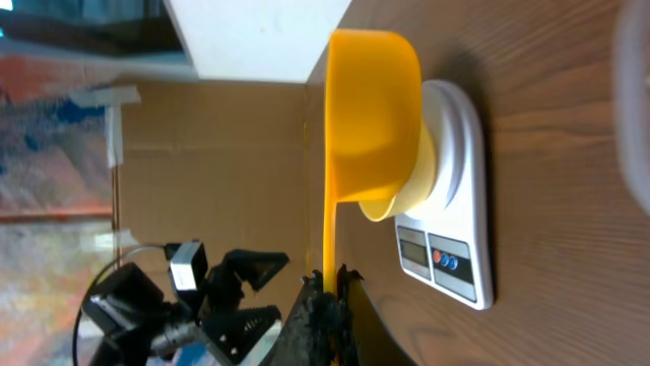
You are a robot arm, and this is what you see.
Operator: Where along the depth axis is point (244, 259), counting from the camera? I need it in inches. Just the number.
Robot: 17.3
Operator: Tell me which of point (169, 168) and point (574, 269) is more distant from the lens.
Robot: point (169, 168)
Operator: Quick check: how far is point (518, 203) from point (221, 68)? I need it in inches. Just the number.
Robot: 37.4
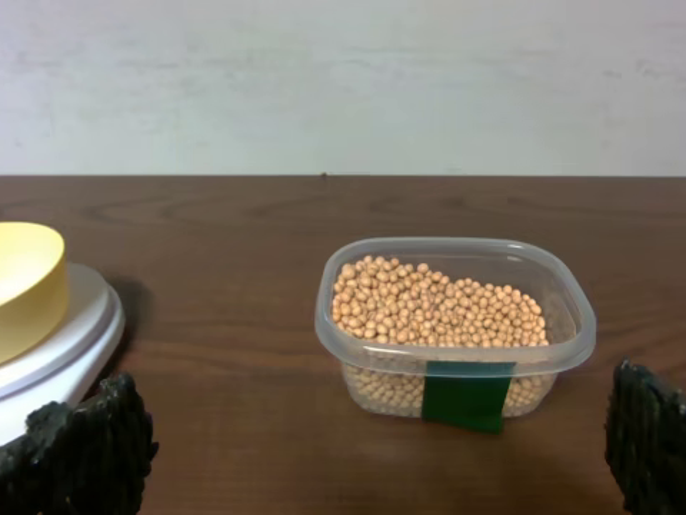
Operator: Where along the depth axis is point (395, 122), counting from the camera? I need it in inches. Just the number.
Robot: 22.8
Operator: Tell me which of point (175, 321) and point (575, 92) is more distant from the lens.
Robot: point (575, 92)
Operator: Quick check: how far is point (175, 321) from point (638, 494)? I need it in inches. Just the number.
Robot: 14.0
